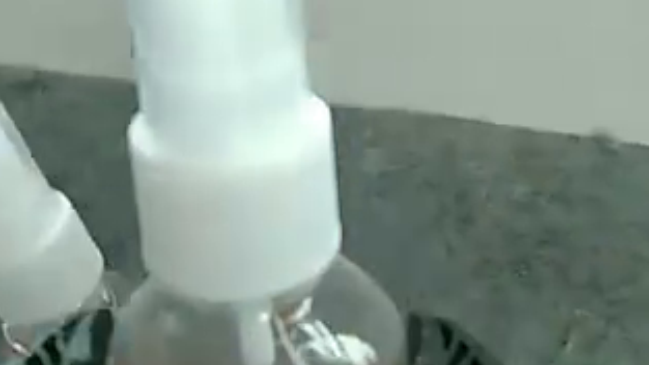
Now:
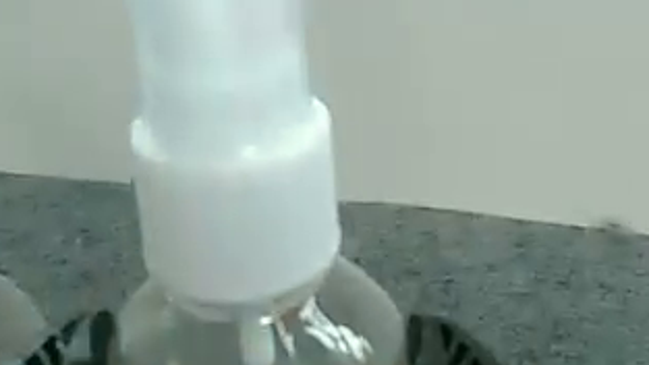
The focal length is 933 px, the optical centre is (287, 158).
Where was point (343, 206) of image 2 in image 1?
[367, 114]
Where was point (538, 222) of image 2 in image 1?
[540, 132]
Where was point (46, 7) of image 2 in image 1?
out of view
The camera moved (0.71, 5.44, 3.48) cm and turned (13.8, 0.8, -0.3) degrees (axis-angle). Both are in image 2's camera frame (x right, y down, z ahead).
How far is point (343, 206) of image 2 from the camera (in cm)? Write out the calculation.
Same point in image 1: (367, 114)
Lens distortion: small
Corrected for the turn = (367, 114) rotated by (-13.8, -0.8, 0.3) degrees = (355, 341)
Parallax in y = 341 - 206 = 135 px
Pixels from centre = 341 - 158 = 183 px
Depth = (focal length · move down - pixels from centre · move ahead) / parallax = (933 · 5.44 - 183 · 3.48) / 135 = (5075.52 - 636.84) / 135 = 4438.68 / 135 = 32.9 cm
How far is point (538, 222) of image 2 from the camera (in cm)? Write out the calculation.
Same point in image 1: (540, 132)
Lens distortion: small
Corrected for the turn = (540, 132) rotated by (-13.8, -0.8, 0.3) degrees = (531, 361)
Parallax in y = 361 - 222 = 139 px
Pixels from centre = 361 - 158 = 203 px
Depth = (focal length · move down - pixels from centre · move ahead) / parallax = (933 · 5.44 - 203 · 3.48) / 139 = (5075.52 - 706.44) / 139 = 4369.08 / 139 = 31.4 cm
